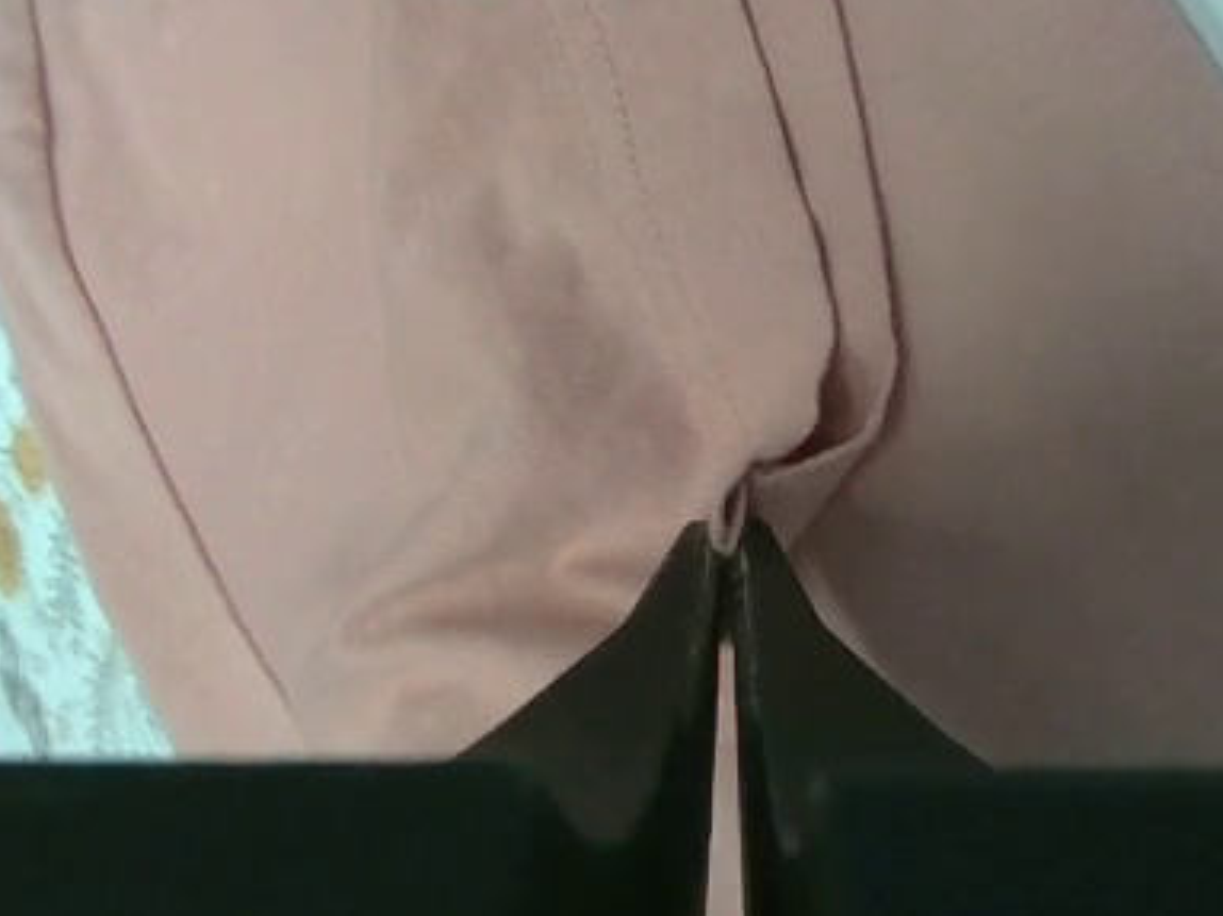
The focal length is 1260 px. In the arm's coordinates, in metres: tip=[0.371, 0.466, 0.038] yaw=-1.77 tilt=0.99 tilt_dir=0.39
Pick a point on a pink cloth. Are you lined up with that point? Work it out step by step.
Pink cloth: pixel (541, 87)
Where the gripper would land if lowered vertically: (785, 533)
Gap right in the image: about -0.033 m
Gap up in the image: about 0.057 m
Image right, in the arm's axes = (cos(yaw), sin(yaw)) = (cos(-1.77), sin(-1.77)) = (-0.198, -0.980)
Image up, in the arm's axes = (-sin(yaw), cos(yaw)) = (0.980, -0.198)
Move = gap right * image right + gap up * image up = -0.033 * (-0.198, -0.980) + 0.057 * (0.980, -0.198) = (0.062, 0.021) m
New position = tip + move = (0.371, 0.466) + (0.062, 0.021) = (0.433, 0.487) m
Length of the move = sqrt(0.062^2 + 0.021^2) = 0.065 m
Lined up (within 0.02 m)? 0.065 >= 0.02, so no
